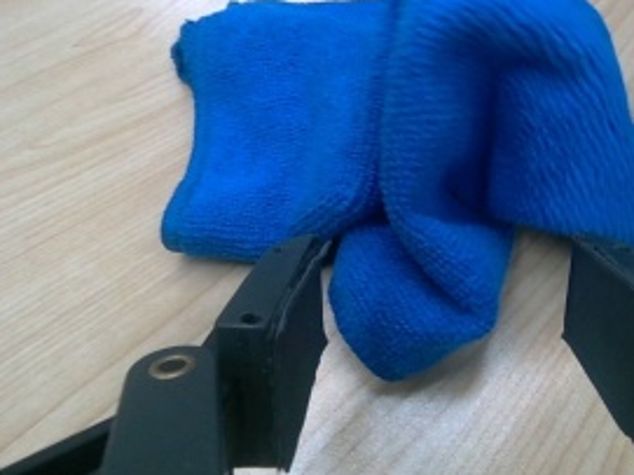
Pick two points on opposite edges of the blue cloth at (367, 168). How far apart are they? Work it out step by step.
Physical size: about 12.7 cm
Endpoints: (190, 252), (613, 52)
Size in the image = sqrt((613 - 190)^2 + (252 - 52)^2) = 468 px
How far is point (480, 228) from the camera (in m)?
0.137
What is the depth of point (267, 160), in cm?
16.4
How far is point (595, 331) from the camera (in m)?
0.088
